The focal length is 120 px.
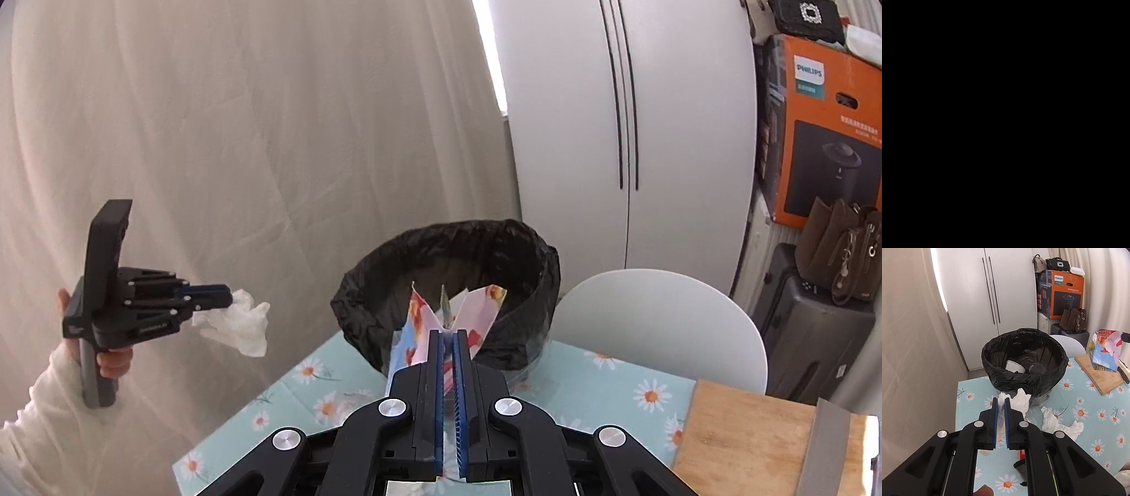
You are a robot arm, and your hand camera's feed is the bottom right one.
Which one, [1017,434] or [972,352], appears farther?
[972,352]

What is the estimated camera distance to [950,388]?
0.856 metres

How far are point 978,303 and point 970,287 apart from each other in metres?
0.211

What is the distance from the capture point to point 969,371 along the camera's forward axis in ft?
5.479

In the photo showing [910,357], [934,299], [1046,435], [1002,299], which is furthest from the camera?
[1002,299]

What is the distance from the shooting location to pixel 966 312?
3.594ft

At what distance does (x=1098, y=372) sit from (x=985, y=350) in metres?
0.531

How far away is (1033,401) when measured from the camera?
31.5cm

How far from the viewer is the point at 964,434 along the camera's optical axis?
6.5 centimetres

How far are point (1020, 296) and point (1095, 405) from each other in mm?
1223

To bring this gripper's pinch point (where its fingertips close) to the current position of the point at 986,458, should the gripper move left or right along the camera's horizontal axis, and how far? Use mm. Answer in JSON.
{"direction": "left", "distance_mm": 47}

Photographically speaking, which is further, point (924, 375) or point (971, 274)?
point (971, 274)

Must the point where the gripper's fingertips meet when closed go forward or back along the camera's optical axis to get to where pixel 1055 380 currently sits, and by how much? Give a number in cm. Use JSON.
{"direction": "forward", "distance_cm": 14.6}

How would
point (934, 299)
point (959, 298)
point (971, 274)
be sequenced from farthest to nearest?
point (959, 298)
point (971, 274)
point (934, 299)

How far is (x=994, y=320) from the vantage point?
1232mm

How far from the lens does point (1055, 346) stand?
0.356m

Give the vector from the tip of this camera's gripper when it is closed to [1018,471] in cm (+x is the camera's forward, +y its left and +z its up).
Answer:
(7.7, -4.1, -20.3)

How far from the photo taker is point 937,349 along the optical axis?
728 mm

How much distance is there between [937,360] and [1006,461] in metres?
0.742

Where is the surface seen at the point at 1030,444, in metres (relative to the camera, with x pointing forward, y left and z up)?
(0.059, -0.015, -0.043)

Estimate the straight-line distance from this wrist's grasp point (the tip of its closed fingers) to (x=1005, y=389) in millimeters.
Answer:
151

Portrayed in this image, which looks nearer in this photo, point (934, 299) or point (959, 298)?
point (934, 299)

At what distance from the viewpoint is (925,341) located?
582mm

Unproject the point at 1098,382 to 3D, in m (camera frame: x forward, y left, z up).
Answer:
(0.405, -0.418, -0.045)

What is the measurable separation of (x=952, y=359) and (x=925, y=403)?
1.948 ft

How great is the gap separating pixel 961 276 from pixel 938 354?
2.712 feet

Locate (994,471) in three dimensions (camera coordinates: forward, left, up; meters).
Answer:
(0.245, 0.027, -0.285)
